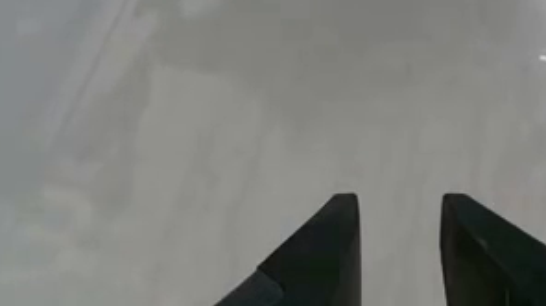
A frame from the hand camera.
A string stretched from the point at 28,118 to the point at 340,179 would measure 10.6 centimetres.
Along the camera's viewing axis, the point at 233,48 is 23.4 centimetres out.
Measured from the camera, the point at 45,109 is 20.2 centimetres away.
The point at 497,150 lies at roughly 24.6 centimetres from the camera.
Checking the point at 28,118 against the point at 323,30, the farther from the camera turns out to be the point at 323,30.
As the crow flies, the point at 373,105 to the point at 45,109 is 12.0 centimetres.
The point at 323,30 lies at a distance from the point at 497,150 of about 9.0 centimetres.
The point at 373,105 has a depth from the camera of 24.0 centimetres.
